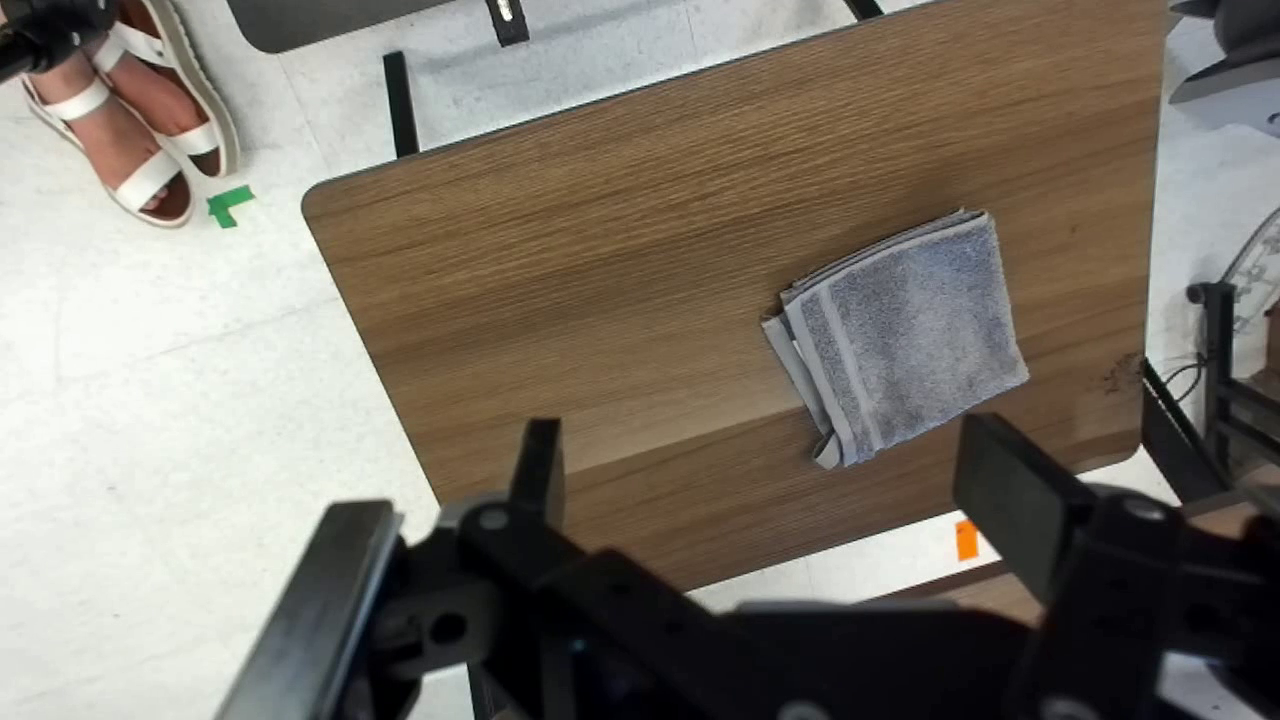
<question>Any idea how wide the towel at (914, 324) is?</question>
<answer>Roughly 19 cm.</answer>
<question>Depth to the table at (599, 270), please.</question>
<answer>Roughly 57 cm.</answer>
